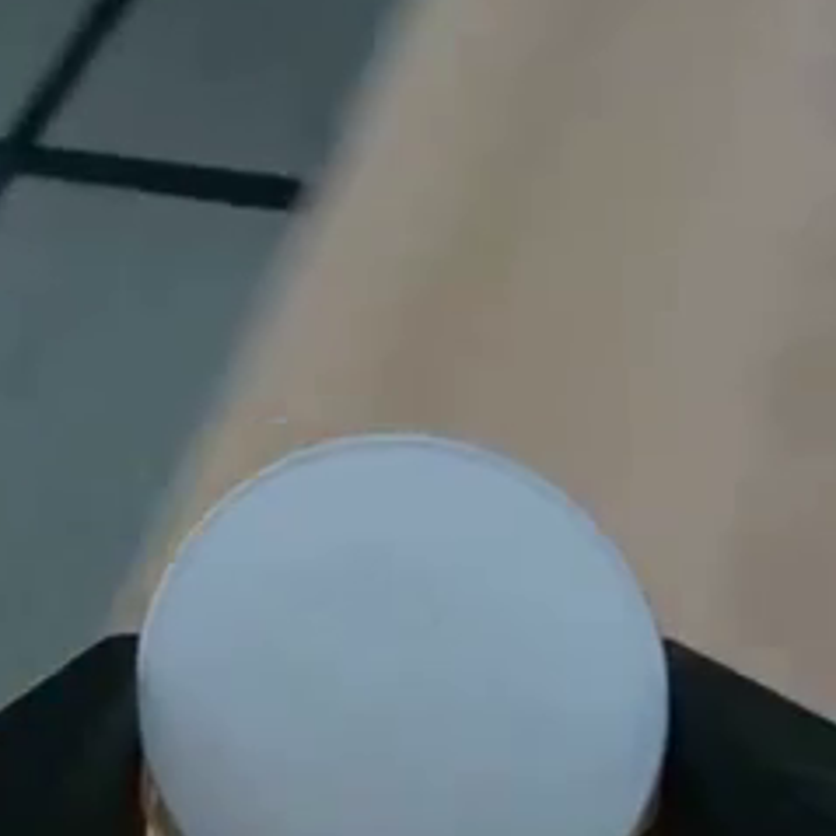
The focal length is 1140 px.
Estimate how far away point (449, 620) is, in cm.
9.3
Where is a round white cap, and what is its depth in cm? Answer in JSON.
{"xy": [400, 638], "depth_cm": 9.3}
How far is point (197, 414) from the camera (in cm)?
153.6
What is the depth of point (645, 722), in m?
0.090
